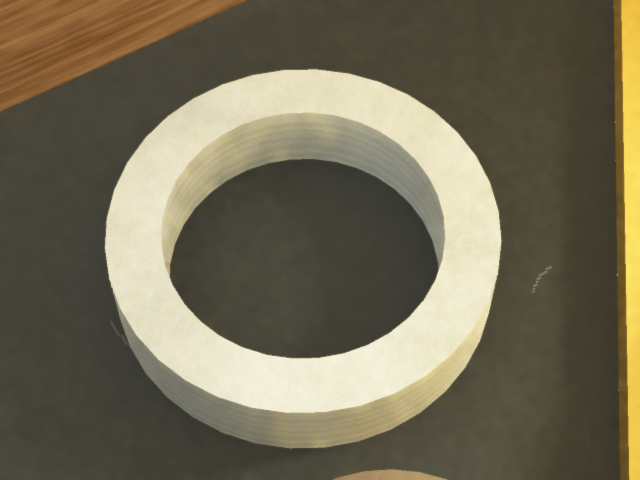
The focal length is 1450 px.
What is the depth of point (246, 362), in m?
0.368
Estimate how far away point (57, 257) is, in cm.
41.1
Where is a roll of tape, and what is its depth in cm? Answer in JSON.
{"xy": [284, 132], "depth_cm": 41.4}
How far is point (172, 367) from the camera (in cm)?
36.7
